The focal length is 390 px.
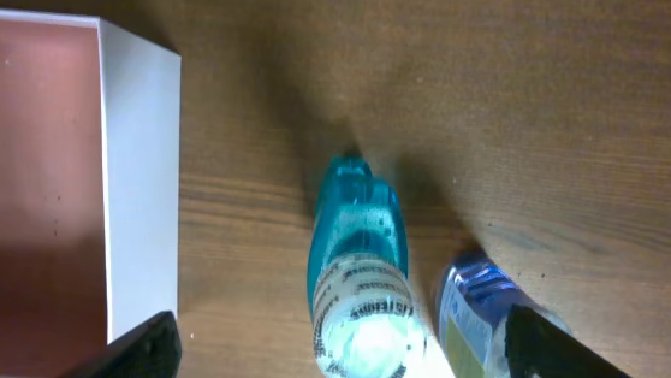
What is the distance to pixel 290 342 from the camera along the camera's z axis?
11.56 inches

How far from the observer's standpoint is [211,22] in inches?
10.07

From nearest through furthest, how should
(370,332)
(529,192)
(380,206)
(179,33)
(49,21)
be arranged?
1. (370,332)
2. (380,206)
3. (49,21)
4. (179,33)
5. (529,192)

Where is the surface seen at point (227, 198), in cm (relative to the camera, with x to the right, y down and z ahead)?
(-7.6, 0.6, 27.5)

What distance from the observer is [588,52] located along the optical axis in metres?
0.263

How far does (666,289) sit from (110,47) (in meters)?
0.392

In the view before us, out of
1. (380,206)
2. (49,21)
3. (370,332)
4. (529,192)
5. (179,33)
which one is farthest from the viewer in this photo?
(529,192)

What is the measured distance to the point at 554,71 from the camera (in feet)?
0.868

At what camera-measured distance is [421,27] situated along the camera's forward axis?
0.848ft

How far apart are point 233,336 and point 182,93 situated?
181mm

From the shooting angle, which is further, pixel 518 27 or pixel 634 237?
pixel 634 237

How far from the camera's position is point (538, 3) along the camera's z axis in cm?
25.8

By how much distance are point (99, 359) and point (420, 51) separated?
248mm

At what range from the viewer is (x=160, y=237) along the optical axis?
244mm

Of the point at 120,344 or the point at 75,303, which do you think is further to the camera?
the point at 75,303

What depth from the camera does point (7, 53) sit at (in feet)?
0.840

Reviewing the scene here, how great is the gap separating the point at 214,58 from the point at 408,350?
0.226 meters

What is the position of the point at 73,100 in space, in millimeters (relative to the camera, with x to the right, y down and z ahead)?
(-179, -61, 262)

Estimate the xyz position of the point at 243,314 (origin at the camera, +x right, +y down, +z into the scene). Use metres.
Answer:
(-0.069, 0.094, 0.289)

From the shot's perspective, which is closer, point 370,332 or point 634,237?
point 370,332

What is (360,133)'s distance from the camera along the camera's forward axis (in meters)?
0.269

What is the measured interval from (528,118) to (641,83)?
79 mm

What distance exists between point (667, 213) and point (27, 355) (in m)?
0.437
